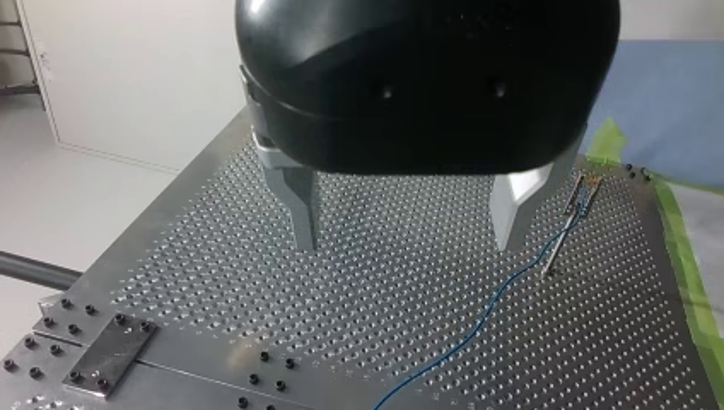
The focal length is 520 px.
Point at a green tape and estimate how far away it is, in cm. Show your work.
Position in the image: (610, 140)
Opposite edges: (602, 161), (617, 125)
Span in pixels = sqrt((617 - 602)^2 + (161 - 125)^2) = 39 px
True span: about 7.7 cm
Depth = focal length * true span / span in pixels = 520 * 7.7 / 39 = 102.7 cm
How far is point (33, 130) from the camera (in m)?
2.068
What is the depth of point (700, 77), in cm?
128.6
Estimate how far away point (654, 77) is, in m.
1.312
